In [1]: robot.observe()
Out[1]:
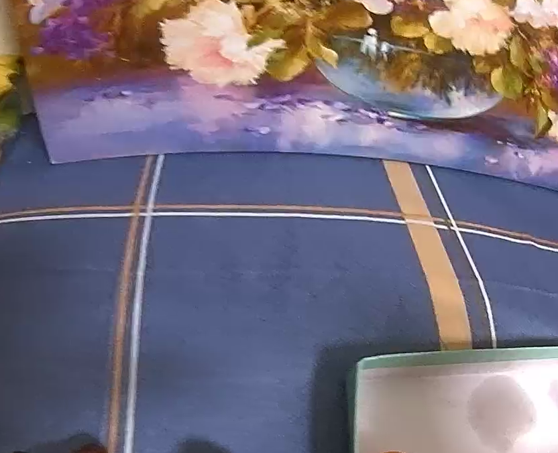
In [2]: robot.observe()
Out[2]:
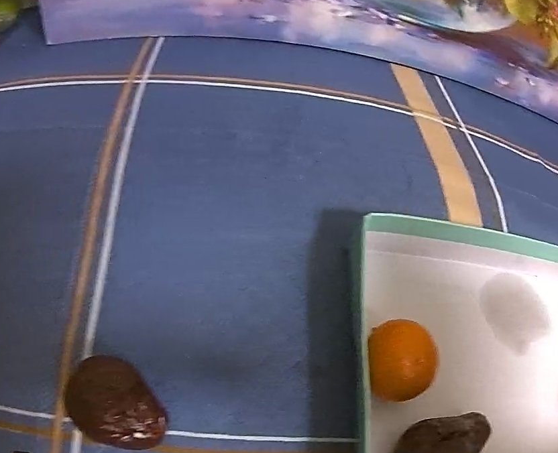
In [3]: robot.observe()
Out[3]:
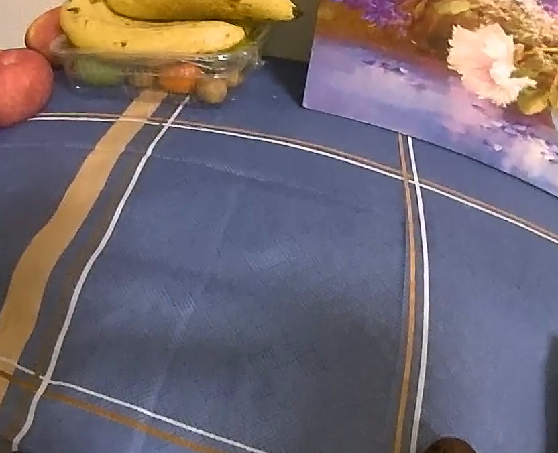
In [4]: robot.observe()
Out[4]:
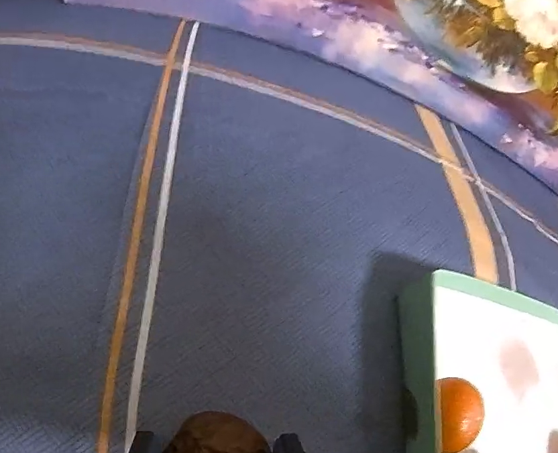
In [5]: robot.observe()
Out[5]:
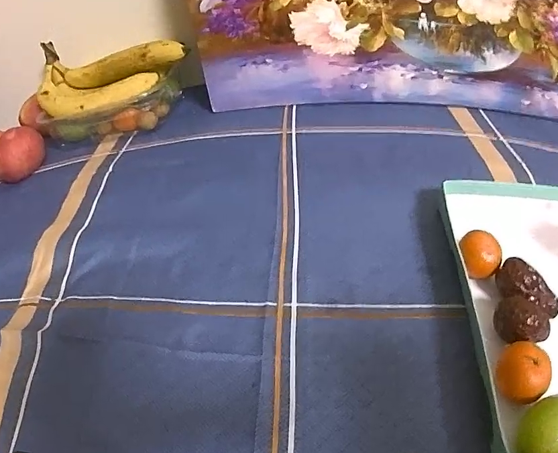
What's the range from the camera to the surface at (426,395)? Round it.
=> The distance from the camera to the surface at (426,395) comes out to 23 centimetres.
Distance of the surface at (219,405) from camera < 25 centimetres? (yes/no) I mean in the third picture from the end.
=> Yes.
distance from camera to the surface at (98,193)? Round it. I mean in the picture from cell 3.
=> The distance between the lens and the surface at (98,193) is 26 centimetres.
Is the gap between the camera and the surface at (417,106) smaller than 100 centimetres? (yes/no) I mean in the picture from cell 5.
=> Yes.
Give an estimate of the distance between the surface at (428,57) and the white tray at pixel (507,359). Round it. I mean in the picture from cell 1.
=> The white tray at pixel (507,359) lies at a distance from the surface at (428,57) of about 23 centimetres.
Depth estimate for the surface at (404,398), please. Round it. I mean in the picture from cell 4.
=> The distance from the camera to the surface at (404,398) comes out to 18 centimetres.
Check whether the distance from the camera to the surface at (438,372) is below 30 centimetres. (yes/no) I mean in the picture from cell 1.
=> Yes.
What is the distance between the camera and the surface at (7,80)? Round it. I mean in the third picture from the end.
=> The surface at (7,80) lies at roughly 29 centimetres from the camera.
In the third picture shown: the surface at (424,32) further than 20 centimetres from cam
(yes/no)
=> Yes.
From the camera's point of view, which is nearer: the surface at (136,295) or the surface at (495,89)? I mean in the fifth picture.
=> Between the surface at (136,295) and the surface at (495,89), the one closer to the camera is the surface at (136,295).
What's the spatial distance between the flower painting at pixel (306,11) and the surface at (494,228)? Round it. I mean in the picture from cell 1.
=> The direct distance between the flower painting at pixel (306,11) and the surface at (494,228) works out to 23 centimetres.
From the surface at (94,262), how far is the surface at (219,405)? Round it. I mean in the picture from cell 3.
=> The surface at (94,262) and the surface at (219,405) are 11 centimetres apart.
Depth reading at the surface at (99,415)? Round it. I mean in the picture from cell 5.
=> The surface at (99,415) lies at roughly 23 centimetres from the camera.
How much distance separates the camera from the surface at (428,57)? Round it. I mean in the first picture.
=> The camera depth at the surface at (428,57) is 30 centimetres.
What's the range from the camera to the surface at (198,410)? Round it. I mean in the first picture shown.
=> The range from the camera to the surface at (198,410) is 21 centimetres.
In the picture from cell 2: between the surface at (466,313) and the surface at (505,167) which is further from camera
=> Of the surface at (466,313) and the surface at (505,167), the one with the larger depth is the surface at (505,167).
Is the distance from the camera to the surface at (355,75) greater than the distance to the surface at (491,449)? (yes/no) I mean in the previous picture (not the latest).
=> Yes.
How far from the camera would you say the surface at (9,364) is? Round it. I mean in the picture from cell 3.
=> Relative to the camera, the surface at (9,364) sits at a depth of 18 centimetres.
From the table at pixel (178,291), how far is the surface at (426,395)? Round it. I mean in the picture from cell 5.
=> Measured point to point, the table at pixel (178,291) and the surface at (426,395) are 19 centimetres apart.
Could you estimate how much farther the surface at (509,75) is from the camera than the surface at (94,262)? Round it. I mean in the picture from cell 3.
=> Along the optical axis, the surface at (509,75) is offset behind the surface at (94,262) by 8 centimetres.
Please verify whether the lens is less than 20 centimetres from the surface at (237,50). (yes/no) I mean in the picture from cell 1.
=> No.
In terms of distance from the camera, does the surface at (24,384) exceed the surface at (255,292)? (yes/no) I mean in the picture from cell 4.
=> No.
